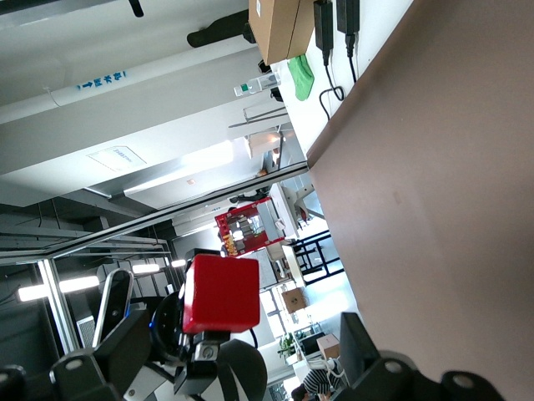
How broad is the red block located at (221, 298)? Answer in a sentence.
It's about 4.7cm across.
